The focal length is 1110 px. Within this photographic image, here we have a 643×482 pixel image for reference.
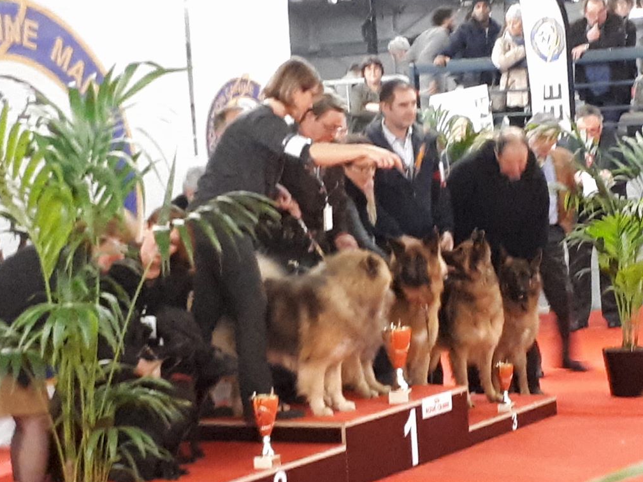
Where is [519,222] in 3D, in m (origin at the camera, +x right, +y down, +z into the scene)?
(1.13, -0.11, 6.35)

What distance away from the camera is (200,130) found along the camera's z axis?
637 cm

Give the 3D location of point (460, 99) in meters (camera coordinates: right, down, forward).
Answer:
(1.20, -1.22, 9.61)

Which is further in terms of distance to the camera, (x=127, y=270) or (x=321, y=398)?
(x=321, y=398)

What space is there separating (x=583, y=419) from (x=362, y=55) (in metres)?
13.0

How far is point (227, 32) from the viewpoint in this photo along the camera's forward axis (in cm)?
677

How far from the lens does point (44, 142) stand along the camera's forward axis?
3.34 meters

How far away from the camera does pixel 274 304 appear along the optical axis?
15.7 ft

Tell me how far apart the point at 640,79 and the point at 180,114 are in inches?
232

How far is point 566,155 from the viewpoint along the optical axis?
796 cm

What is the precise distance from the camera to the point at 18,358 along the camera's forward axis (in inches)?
131

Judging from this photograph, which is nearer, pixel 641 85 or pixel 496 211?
pixel 496 211

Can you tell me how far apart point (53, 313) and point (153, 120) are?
280cm

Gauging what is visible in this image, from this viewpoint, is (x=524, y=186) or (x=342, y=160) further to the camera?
(x=524, y=186)

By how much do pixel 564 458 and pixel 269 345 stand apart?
149 cm

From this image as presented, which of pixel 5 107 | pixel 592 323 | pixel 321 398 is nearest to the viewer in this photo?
pixel 5 107

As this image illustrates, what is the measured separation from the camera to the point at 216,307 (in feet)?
15.3

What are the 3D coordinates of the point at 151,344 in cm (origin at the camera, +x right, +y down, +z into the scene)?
(-60, 37, 396)

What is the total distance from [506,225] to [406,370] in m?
1.16

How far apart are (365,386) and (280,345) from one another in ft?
2.19

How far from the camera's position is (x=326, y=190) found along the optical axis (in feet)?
17.4

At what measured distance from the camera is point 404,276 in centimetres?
543

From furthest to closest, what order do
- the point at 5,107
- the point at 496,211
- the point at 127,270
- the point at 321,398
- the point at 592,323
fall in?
the point at 592,323, the point at 496,211, the point at 321,398, the point at 127,270, the point at 5,107
